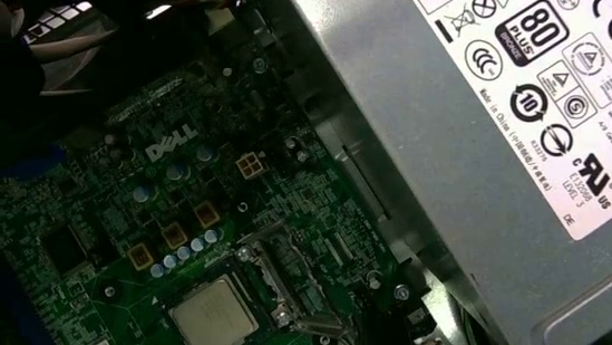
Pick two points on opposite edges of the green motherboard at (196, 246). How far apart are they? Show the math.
Actual size ≈ 15.8 cm
Endpoints: (50, 334), (335, 165)
Size in pixels = √((335 - 50)² + (334 - 165)²) = 331 px
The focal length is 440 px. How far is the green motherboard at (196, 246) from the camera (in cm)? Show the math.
Distance from the camera = focal length × actual size / size in pixels = 440 × 15.8 / 331 = 21.0 cm
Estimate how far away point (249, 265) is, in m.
0.213
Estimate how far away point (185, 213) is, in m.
0.215
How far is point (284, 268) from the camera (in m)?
0.214
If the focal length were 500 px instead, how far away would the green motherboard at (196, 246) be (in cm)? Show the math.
Distance from the camera = focal length × actual size / size in pixels = 500 × 15.8 / 331 = 23.9 cm
